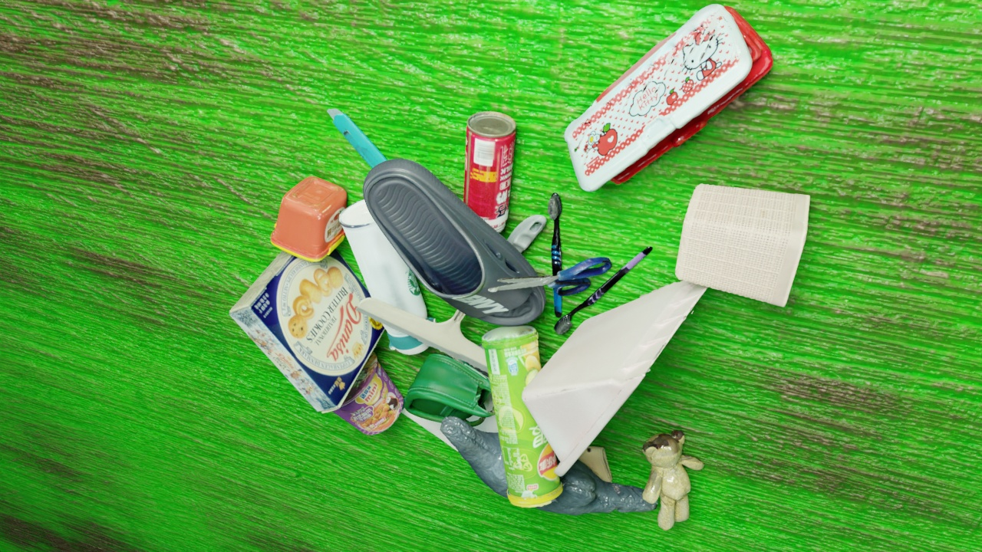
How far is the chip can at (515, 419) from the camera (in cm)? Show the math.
Opposite edges: (507, 326), (537, 507)
Physical size across the view ≈ 23.1 cm
Size in pixels = sqrt((537 - 507)^2 + (507 - 326)^2) = 183 px
Focal length ≈ 700 px
Distance from the camera = focal length * physical size / size in pixels = 700 * 23.1 / 183 = 88.4 cm
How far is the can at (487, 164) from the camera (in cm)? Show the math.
Opposite edges: (504, 114), (494, 229)
Physical size across the view ≈ 12.9 cm
Size in pixels = sqrt((504 - 494)^2 + (229 - 114)^2) = 115 px
Distance from the camera = focal length * physical size / size in pixels = 700 * 12.9 / 115 = 78.5 cm
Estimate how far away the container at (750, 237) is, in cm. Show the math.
Opposite edges: (683, 221), (801, 253)
Physical size across the view ≈ 12.4 cm
Size in pixels = sqrt((801 - 683)^2 + (253 - 221)^2) = 122 px
Distance from the camera = focal length * physical size / size in pixels = 700 * 12.4 / 122 = 71.1 cm
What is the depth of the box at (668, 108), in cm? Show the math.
Opposite edges: (574, 170), (753, 30)
Physical size across the view ≈ 21.3 cm
Size in pixels = sqrt((753 - 574)^2 + (170 - 30)^2) = 227 px
Distance from the camera = focal length * physical size / size in pixels = 700 * 21.3 / 227 = 65.7 cm
